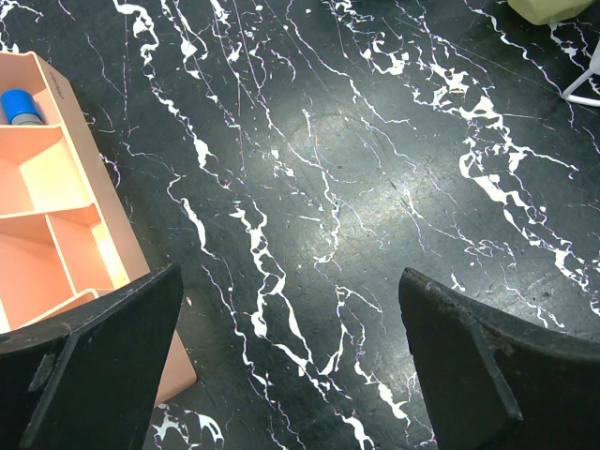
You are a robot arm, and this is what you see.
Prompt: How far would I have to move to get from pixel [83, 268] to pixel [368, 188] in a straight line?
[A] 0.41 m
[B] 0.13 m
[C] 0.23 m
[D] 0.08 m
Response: [C] 0.23 m

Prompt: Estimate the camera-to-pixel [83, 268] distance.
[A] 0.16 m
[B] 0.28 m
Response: [B] 0.28 m

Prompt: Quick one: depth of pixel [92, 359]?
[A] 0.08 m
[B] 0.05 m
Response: [A] 0.08 m

